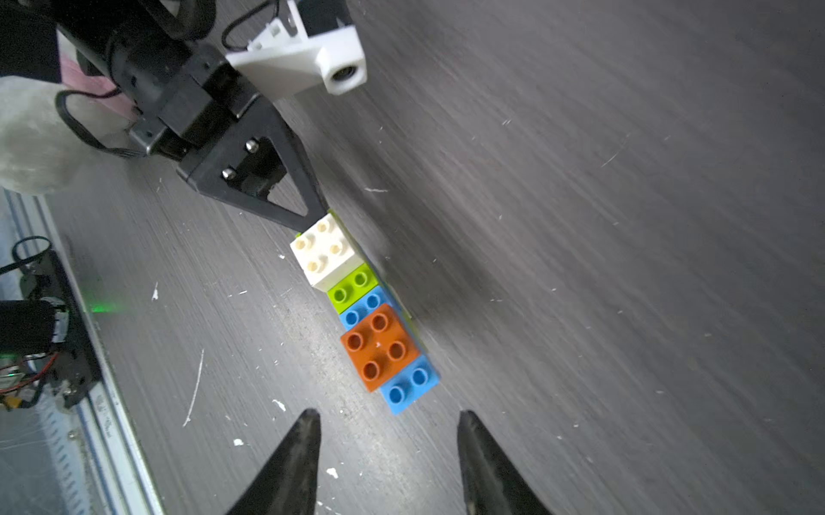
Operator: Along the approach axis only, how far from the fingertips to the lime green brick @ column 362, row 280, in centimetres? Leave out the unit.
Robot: 9
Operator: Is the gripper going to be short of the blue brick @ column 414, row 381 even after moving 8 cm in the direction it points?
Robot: No.
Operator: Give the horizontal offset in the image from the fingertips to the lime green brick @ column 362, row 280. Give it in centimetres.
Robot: left by 3
